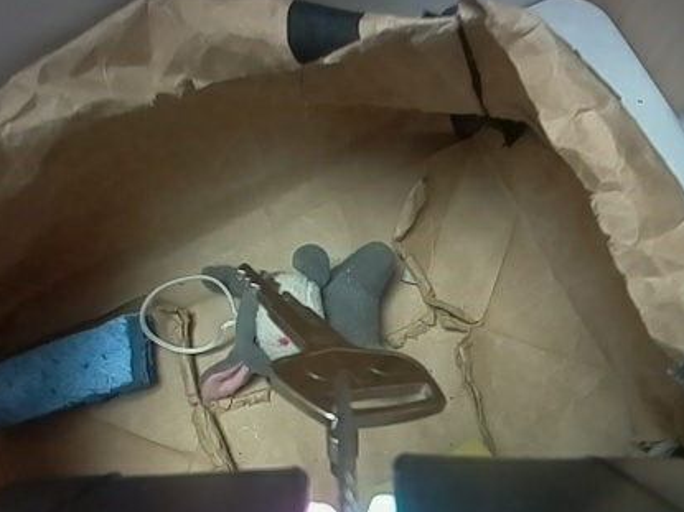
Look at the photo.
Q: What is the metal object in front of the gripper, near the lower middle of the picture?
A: It is a key hanging just above the gripper jaws.
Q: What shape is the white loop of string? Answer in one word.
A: Round
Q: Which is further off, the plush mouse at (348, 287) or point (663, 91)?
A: Point (663, 91)
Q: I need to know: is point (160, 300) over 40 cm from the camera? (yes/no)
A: No
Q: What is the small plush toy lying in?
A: A brown paper bag
